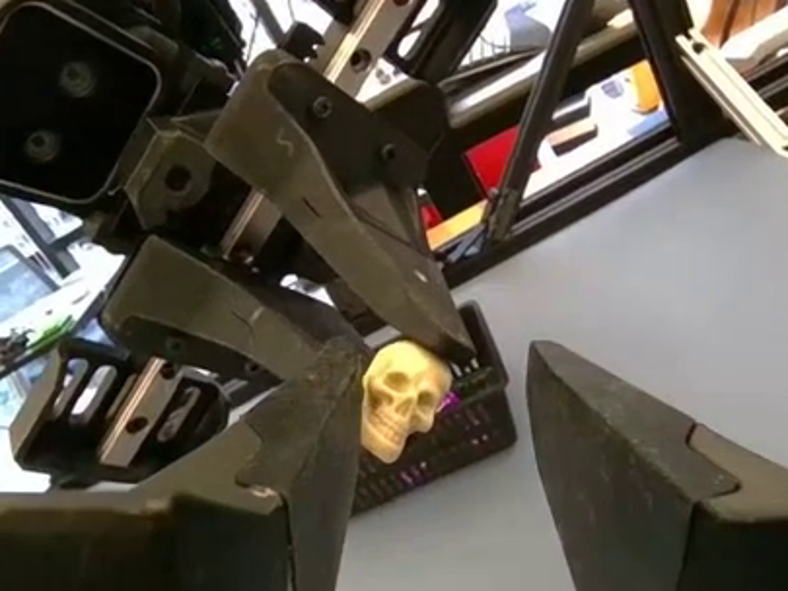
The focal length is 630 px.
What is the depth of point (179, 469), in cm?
6.4
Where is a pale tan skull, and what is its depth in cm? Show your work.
Location: (409, 374)
Edges: (372, 453), (423, 350)
Span in the image = √((423 - 372)² + (453 - 350)²) = 115 px
True span ≈ 2.1 cm
Distance = focal length × true span / span in the image = 630 × 2.1 / 115 = 11.5 cm
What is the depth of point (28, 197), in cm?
15.8
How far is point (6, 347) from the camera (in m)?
1.88
